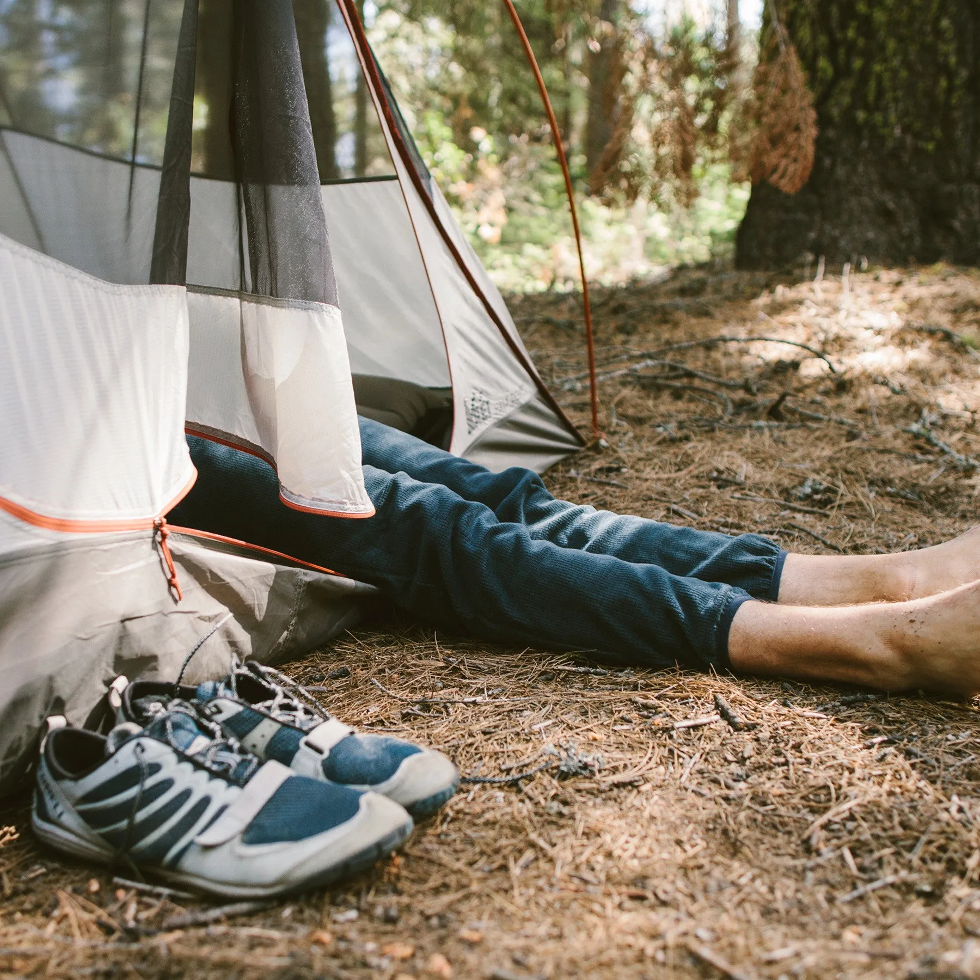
Give your best guess for how wide the fallen branch at x=710, y=344 is.
My estimate is 13mm.
In this image, is the sneaker at x=202, y=809 narrower than 200mm? Return a boolean.
true
Between the shoe sole at x=214, y=887 and the fallen branch at x=710, y=344, which is nearer the lens?
The shoe sole sits closer.
I'd like the distance from the camera to the sneaker at x=202, y=809.
Around 953mm.
Can you measure the fallen branch at x=710, y=344 to the navy fleece pants at x=502, y=555?
Roughly 1142mm.
Estimate the physical length of the shoe sole at x=214, y=887 from the picture.
265mm, roughly.
Okay, and how long is the sneaker at x=202, y=809?
Approximately 270mm.
Tell me the distance between the camera and the navy fleece pants at x=502, y=555.
Roughly 1208mm.
